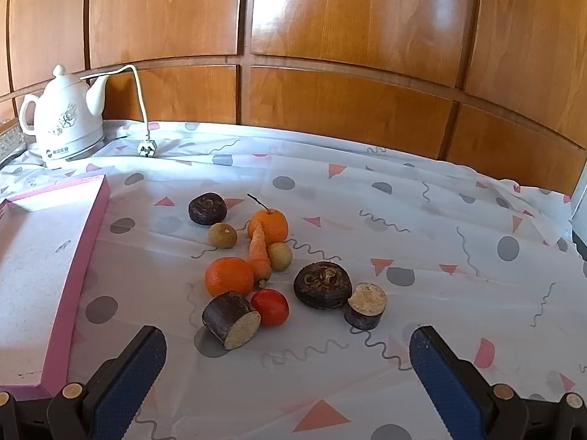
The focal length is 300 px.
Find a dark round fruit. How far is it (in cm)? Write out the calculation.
Position in the image: (206, 208)
Opposite edges: (189, 216), (225, 203)
Apparent span = sqrt((225 - 189)**2 + (216 - 203)**2) = 38 px
Actual span ~ 4.2 cm
Distance from the camera = focal length * actual span / apparent span = 300 * 4.2 / 38 = 33.2 cm
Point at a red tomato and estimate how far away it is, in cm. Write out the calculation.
Position in the image: (270, 302)
Opposite edges: (262, 289), (280, 324)
Apparent span = sqrt((280 - 262)**2 + (324 - 289)**2) = 39 px
Actual span ~ 2.9 cm
Distance from the camera = focal length * actual span / apparent span = 300 * 2.9 / 39 = 22.3 cm
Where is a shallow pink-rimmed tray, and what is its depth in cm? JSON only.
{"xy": [37, 232], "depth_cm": 27.0}
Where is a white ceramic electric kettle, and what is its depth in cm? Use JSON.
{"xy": [66, 128], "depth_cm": 39.9}
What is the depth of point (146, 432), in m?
0.139
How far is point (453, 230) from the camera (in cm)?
31.9
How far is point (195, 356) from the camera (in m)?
0.191
